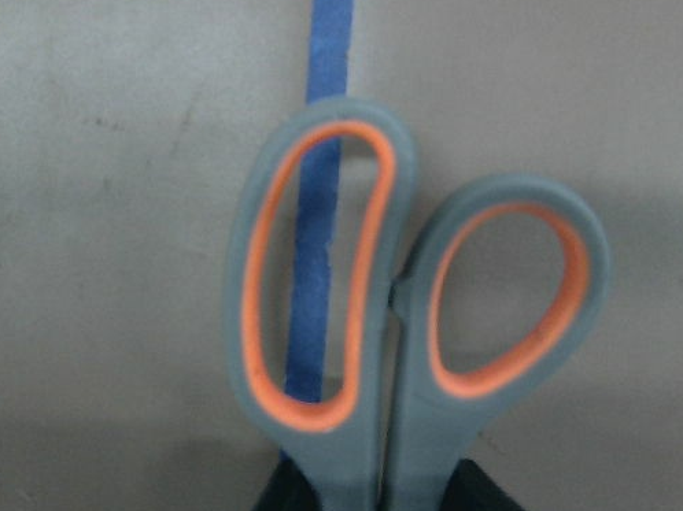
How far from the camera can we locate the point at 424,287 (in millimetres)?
152

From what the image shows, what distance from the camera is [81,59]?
0.515 feet

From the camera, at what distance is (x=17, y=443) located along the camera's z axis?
17.0 centimetres

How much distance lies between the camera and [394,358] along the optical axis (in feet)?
0.536

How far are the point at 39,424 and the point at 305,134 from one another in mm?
106

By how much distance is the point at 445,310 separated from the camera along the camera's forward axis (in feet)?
0.550

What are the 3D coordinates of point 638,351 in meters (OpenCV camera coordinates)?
(0.079, 0.026, 0.171)

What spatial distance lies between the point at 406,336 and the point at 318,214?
0.039m

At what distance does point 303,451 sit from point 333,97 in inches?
3.37

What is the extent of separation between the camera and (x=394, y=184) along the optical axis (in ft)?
0.522

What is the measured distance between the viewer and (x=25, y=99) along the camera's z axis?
0.158 metres

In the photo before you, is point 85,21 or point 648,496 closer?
point 85,21

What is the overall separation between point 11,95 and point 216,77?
51 mm

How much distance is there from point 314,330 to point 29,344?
0.076m

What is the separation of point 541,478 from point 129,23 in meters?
0.161

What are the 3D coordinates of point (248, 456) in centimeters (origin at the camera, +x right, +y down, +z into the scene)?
(-2.5, 5.5, 17.2)

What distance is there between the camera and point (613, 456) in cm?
17.5

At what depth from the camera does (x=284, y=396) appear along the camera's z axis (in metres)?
0.153

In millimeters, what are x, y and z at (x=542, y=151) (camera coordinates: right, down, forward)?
(51, -26, 163)
